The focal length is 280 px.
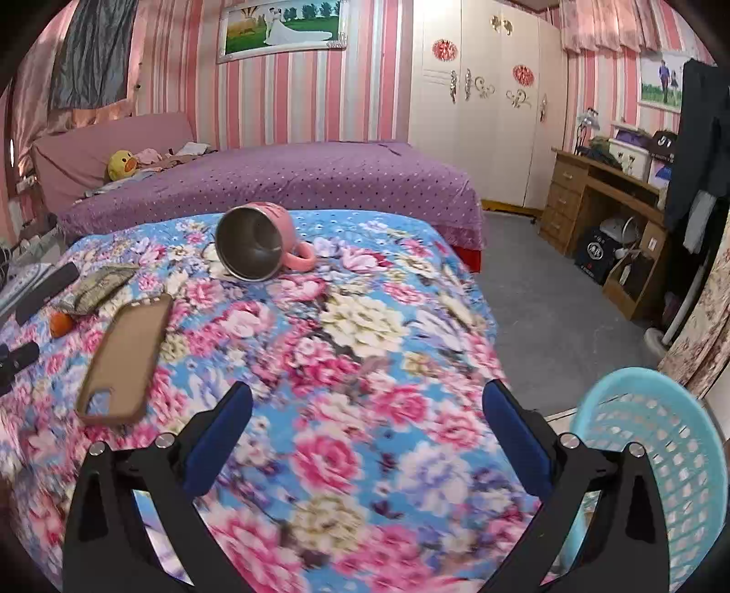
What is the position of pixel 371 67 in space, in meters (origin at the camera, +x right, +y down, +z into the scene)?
(0.054, -2.268, 2.052)

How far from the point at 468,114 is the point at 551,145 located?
3.028 ft

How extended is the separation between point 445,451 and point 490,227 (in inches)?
83.91

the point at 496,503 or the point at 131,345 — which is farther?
the point at 131,345

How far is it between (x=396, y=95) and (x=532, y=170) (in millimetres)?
1510

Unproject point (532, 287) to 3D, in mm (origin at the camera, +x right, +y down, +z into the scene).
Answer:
(856, -62, 1262)

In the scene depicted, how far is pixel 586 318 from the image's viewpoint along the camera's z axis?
1057 mm

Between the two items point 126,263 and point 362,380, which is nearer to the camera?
point 362,380

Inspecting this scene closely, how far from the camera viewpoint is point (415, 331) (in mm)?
208

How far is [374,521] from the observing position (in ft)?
0.335

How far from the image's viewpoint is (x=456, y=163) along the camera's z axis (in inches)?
82.47

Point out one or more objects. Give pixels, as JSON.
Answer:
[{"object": "orange", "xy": [60, 324]}, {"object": "wrapper", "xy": [98, 283]}, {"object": "blue basket", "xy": [657, 465]}]

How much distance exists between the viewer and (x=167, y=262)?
0.293m

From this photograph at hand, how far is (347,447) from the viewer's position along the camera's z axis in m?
0.137

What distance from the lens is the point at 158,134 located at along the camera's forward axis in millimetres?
1670

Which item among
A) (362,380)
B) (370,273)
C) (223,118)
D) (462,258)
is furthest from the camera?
(223,118)

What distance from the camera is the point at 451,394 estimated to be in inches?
6.57

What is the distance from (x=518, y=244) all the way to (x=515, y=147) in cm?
105.0
